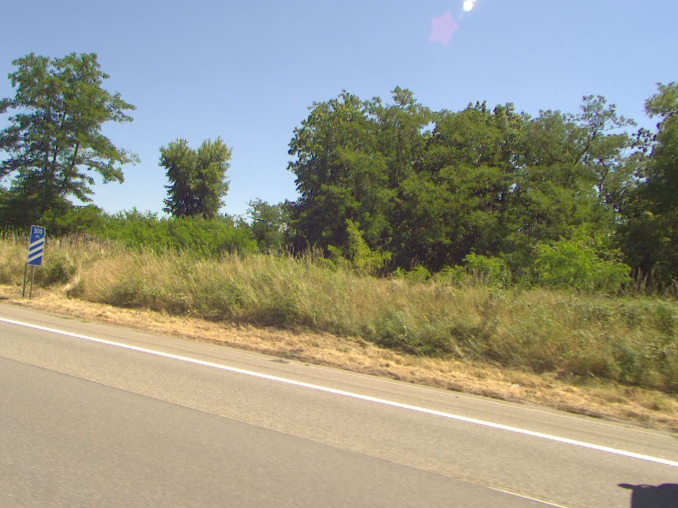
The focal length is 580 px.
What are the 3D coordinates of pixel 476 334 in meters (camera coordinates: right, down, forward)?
(3.63, 2.08, 15.86)

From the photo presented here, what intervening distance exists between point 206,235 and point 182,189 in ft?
110

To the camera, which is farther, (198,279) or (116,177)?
(116,177)

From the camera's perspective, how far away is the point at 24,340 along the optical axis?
11697 millimetres

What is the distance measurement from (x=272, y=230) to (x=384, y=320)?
6105cm

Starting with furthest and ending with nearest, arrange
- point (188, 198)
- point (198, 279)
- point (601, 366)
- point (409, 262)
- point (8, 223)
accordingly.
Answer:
point (188, 198)
point (8, 223)
point (409, 262)
point (198, 279)
point (601, 366)

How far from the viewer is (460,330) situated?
52.5ft

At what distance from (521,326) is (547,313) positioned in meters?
1.00

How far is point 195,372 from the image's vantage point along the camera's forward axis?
1059cm

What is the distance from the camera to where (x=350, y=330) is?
1689 cm

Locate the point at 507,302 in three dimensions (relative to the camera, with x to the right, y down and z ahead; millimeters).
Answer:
(4666, 1334, 16775)

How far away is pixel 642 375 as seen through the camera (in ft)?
45.2

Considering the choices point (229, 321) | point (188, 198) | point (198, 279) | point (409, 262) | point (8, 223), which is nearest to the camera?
point (229, 321)

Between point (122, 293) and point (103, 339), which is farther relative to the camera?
point (122, 293)

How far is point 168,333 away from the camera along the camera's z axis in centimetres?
1734

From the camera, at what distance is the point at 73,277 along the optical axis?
23391 millimetres

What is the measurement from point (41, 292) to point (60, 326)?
7926 millimetres

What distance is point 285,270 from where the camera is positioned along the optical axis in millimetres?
19183

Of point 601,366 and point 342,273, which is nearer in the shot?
point 601,366

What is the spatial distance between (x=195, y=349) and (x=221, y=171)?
63.6 metres

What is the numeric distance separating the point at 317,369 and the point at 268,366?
1435mm

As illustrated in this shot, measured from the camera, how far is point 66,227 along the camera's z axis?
3659cm

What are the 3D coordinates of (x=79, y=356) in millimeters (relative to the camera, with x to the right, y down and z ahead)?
(-4845, 1841, 10455)
